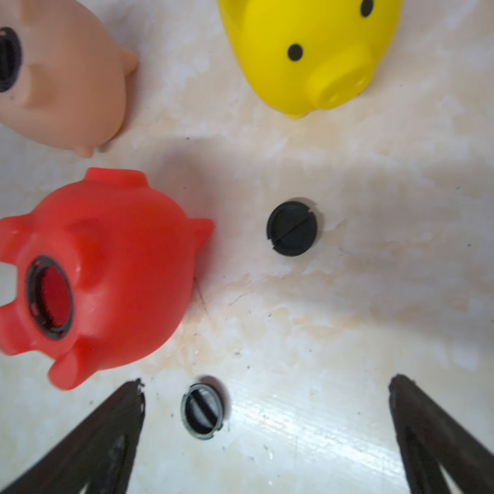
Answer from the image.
<question>If the gripper and the red piggy bank at (x=101, y=249) were listed in the camera's left-to-right order, would the red piggy bank at (x=101, y=249) come first?
A: yes
B: no</question>
<answer>A</answer>
<question>Suppose a robot drags the peach-pink piggy bank at (x=54, y=66) a little to the left. Relative to the image, is that toward the centre or away from the centre?
A: away from the centre
B: toward the centre</question>
<answer>A</answer>
